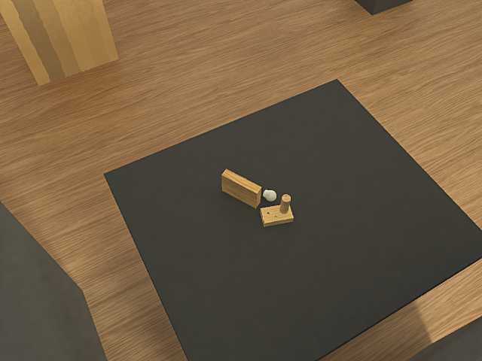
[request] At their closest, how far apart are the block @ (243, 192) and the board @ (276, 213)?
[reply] Roughly 1.3 centimeters.
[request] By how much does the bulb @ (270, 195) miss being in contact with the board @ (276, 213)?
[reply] Roughly 1.7 centimeters.
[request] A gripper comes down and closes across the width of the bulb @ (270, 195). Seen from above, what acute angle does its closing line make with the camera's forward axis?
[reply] Roughly 28°.
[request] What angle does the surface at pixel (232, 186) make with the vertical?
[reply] Roughly 0°.
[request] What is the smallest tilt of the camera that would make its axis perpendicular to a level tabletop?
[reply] Roughly 33°.
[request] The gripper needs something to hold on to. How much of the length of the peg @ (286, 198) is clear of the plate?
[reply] Roughly 5.6 centimeters.
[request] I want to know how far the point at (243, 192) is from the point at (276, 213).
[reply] Roughly 9.0 centimeters.
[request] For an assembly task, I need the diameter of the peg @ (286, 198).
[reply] Roughly 2.0 centimeters.
